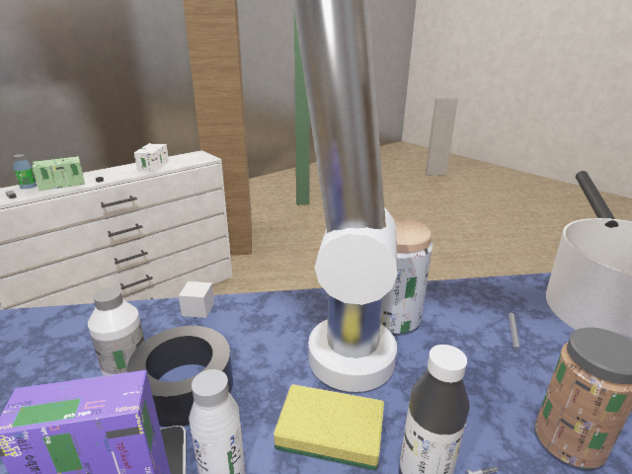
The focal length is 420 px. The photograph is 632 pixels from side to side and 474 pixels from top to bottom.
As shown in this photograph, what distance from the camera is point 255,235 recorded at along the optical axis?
2320 mm

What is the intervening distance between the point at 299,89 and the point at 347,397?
2166 mm

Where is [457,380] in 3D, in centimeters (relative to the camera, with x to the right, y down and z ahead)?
(11.4, 11.6, 34.0)

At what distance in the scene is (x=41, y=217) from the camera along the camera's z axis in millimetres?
1325

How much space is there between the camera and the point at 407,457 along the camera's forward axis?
1.280 ft

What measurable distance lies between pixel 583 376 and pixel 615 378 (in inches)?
0.98

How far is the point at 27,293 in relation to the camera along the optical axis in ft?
4.511

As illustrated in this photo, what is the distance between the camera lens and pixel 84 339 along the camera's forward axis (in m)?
0.592

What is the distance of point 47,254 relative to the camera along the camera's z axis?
1.374 meters

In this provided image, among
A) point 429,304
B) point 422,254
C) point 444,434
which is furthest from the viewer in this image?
point 429,304

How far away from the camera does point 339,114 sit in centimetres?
38.6

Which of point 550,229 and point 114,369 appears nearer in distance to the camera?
point 114,369

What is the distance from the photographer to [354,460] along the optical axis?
16.63 inches

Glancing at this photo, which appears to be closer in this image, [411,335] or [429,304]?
[411,335]

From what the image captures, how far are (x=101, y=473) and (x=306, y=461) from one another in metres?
0.208

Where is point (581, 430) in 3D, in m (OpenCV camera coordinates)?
(0.254, 0.185, 0.404)

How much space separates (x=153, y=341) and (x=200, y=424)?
0.194m
